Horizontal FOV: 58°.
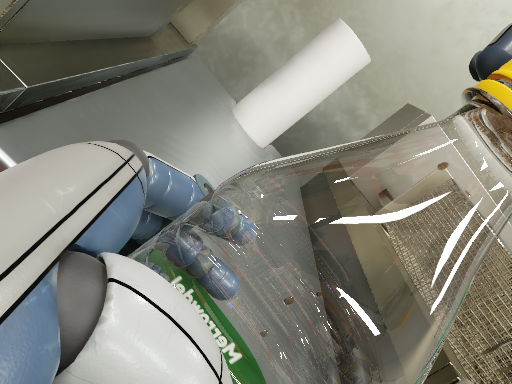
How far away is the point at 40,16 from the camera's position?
0.31 m

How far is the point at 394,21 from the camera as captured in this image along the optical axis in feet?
3.79

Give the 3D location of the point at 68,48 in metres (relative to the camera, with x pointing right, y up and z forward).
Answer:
(-0.158, 0.121, 0.391)

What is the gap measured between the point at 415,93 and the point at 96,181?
122.7cm

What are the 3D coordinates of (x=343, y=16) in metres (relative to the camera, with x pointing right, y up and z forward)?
(0.218, 0.436, 1.154)

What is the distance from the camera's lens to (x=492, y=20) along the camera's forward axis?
114.9 centimetres

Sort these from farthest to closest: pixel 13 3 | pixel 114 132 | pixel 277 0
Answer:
1. pixel 277 0
2. pixel 114 132
3. pixel 13 3

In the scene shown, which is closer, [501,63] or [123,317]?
[123,317]

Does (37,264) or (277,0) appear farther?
(277,0)

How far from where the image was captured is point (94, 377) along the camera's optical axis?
0.07 m

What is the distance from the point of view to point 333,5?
1.15 m

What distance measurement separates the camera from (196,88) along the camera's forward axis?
2.689ft

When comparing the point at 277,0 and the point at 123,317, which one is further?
the point at 277,0

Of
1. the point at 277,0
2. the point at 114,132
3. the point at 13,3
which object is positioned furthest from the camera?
the point at 277,0

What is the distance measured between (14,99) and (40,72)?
0.120 feet

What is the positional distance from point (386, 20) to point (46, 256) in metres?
1.22

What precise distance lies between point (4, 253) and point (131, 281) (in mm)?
21

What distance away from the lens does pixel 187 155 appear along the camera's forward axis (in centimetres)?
53.5

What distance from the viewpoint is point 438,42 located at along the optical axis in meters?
1.17

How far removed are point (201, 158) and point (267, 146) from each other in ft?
1.60

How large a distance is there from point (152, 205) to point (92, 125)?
26.5cm

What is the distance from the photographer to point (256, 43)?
1179 millimetres

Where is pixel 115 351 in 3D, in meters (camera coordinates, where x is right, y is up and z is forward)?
(-0.023, -0.026, 0.076)
